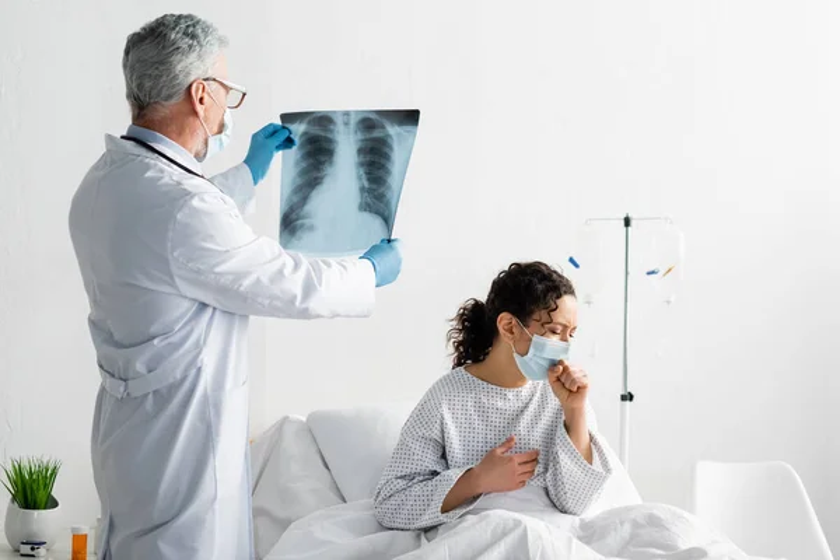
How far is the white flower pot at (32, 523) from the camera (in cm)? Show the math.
Opposite edges: (4, 523), (59, 523)
Actual size ~ 12.2 cm
Apparent size = 59 - 4 = 55 px
Focal length ~ 1070 px
Distance = focal length * actual size / apparent size = 1070 * 12.2 / 55 = 237.3 cm
